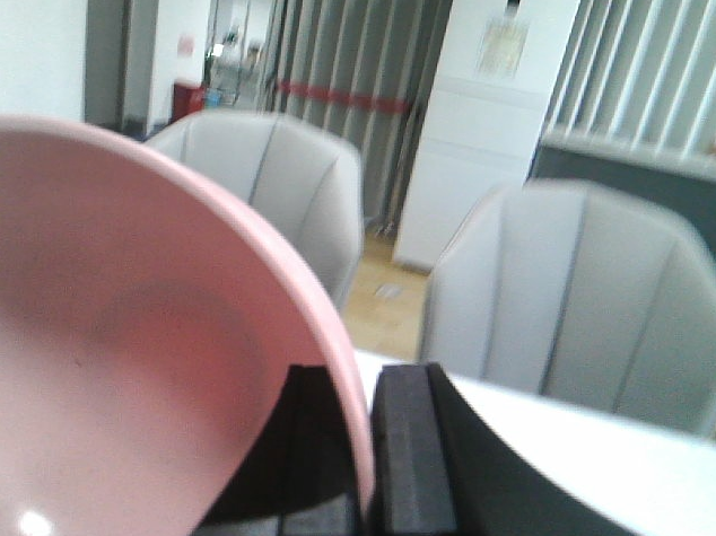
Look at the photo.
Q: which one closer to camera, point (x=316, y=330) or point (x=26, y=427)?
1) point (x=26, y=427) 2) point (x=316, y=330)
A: 2) point (x=316, y=330)
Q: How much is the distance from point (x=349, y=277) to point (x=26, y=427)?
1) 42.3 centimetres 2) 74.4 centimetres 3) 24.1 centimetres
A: 2) 74.4 centimetres
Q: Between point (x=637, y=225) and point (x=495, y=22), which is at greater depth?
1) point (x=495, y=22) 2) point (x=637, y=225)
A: 1) point (x=495, y=22)
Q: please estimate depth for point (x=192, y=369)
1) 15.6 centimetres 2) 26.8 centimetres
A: 1) 15.6 centimetres
